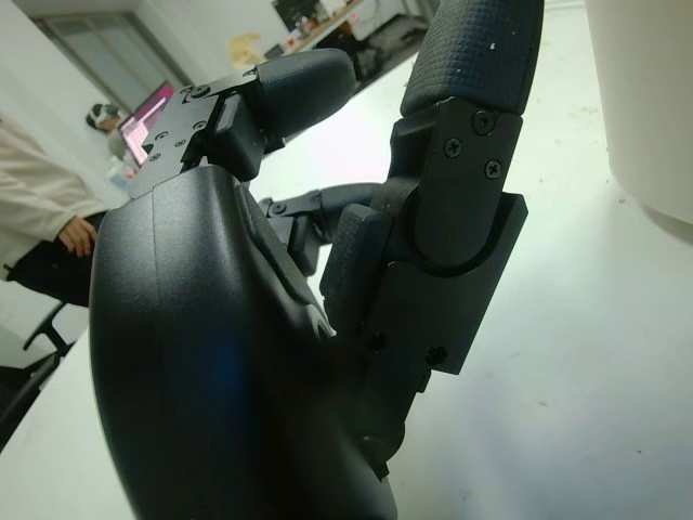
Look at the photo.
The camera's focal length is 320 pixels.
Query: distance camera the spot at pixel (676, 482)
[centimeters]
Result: 7.7 centimeters
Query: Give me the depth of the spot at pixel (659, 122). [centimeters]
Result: 9.3 centimeters
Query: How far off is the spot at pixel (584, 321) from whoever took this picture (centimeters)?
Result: 11.9 centimeters
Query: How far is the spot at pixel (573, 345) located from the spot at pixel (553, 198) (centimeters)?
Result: 8.4 centimeters
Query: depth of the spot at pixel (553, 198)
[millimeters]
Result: 167 millimeters
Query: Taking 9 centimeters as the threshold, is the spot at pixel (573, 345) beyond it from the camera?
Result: Yes
